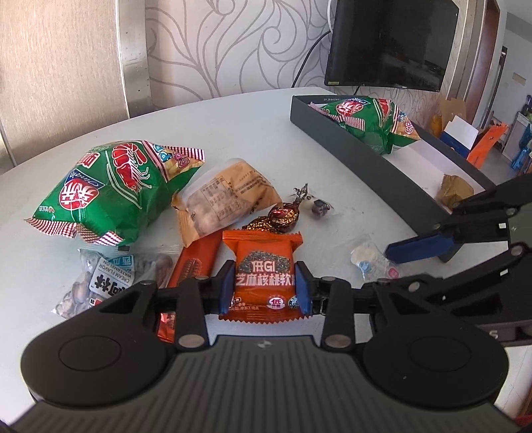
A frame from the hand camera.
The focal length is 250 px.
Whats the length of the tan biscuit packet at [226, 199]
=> 2.9 in
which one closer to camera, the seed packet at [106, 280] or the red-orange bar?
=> the seed packet
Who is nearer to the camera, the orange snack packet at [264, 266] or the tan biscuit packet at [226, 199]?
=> the orange snack packet
